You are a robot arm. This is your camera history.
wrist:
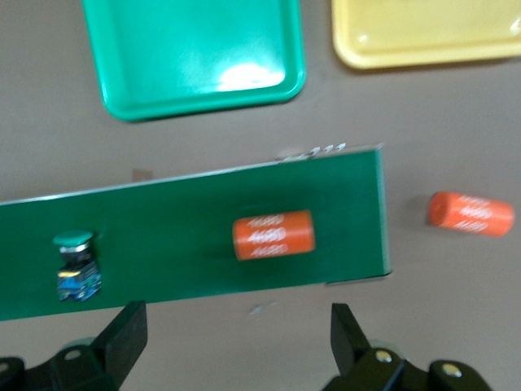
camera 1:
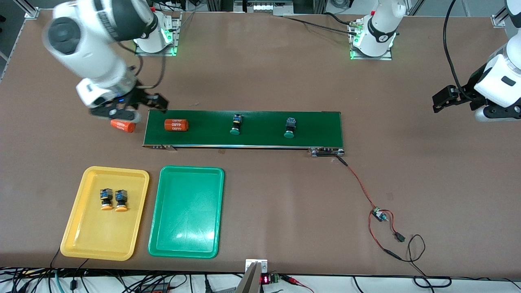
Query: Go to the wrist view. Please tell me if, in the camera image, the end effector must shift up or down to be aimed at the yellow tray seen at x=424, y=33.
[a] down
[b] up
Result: [b] up
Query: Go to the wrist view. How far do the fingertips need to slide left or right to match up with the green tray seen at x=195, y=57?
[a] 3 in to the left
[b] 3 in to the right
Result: [a] 3 in to the left
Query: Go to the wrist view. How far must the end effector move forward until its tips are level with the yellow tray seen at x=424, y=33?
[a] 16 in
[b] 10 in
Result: [b] 10 in
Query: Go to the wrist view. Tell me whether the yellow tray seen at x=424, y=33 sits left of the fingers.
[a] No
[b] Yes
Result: [a] No
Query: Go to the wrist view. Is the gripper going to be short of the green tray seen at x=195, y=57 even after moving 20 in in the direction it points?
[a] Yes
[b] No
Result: [b] No
